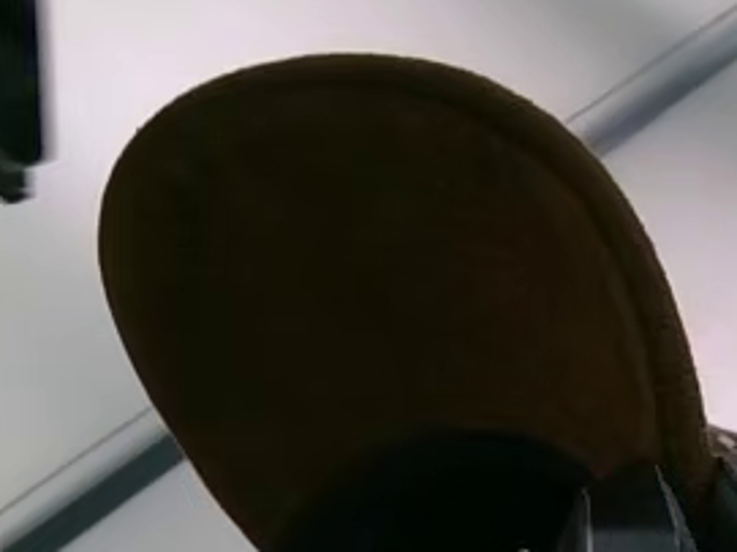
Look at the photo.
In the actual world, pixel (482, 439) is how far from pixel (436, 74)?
1.8 in
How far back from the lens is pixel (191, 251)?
5.6 in
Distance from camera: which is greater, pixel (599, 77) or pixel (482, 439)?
Pixel (599, 77)
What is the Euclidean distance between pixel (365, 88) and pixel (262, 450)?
2.5 in
